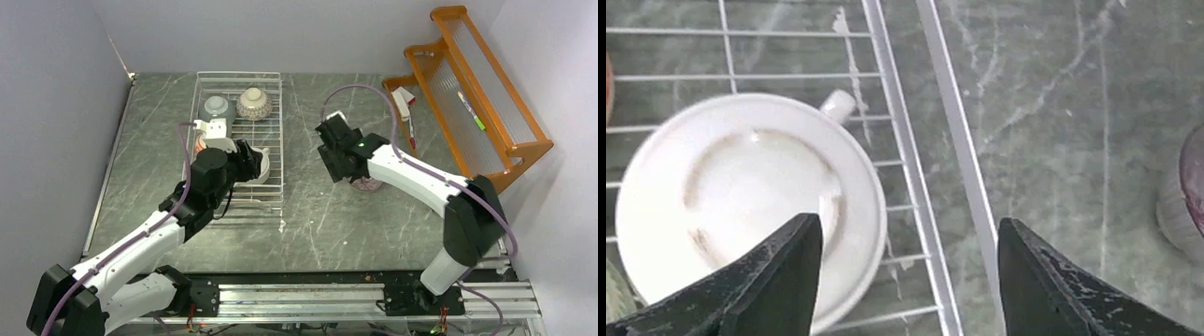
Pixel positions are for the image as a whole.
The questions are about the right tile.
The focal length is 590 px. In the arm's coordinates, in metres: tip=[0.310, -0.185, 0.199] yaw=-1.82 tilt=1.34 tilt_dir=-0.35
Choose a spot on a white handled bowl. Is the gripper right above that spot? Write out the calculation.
White handled bowl: pixel (758, 200)
Spot straight below the gripper: (828, 301)
Error right in the picture ≈ -0.032 m
Error up in the picture ≈ 0.035 m
Picture right, in the arm's axes = (cos(yaw), sin(yaw)) = (cos(-1.82), sin(-1.82)) = (-0.247, -0.969)
Picture up, in the arm's axes = (-sin(yaw), cos(yaw)) = (0.969, -0.247)
Move = error right * picture right + error up * picture up = -0.032 * (-0.247, -0.969) + 0.035 * (0.969, -0.247) = (0.042, 0.022) m
Goal = tip + move = (0.310, -0.185) + (0.042, 0.022) = (0.352, -0.163) m
Length of the move = sqrt(0.042^2 + 0.022^2) = 0.047 m
Lined up (within 0.02 m)? 0.047 >= 0.02, so no
